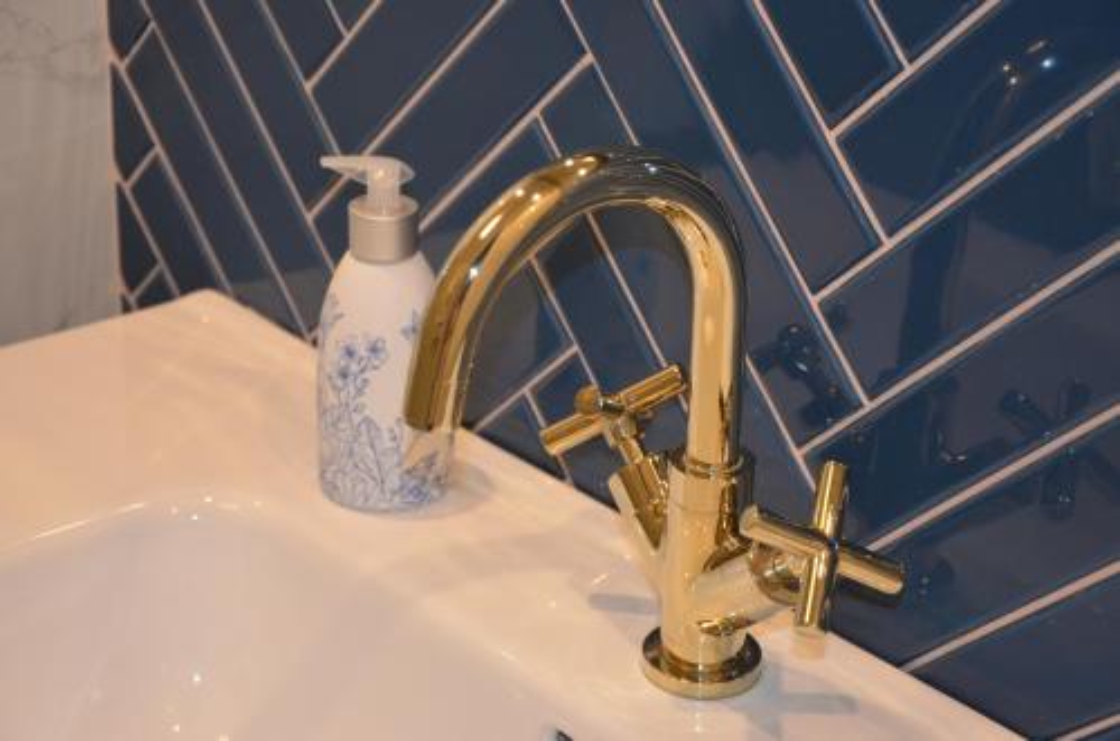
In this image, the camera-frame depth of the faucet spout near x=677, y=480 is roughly 120.9 centimeters.
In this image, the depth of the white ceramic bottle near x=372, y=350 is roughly 129.9 centimeters.
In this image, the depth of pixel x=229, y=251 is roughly 154.2 centimeters.
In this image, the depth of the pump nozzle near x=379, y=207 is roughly 129.1 centimeters.
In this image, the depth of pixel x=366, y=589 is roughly 129.4 centimeters.
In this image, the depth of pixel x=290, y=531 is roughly 132.8 centimeters.
